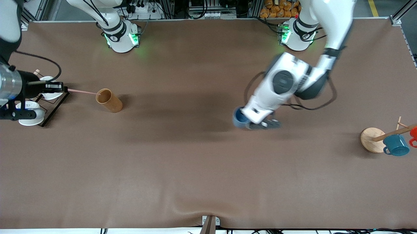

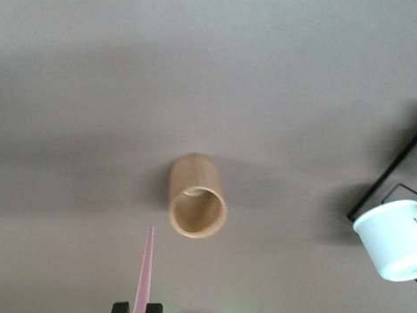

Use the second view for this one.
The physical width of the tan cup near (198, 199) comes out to 7.7 cm.
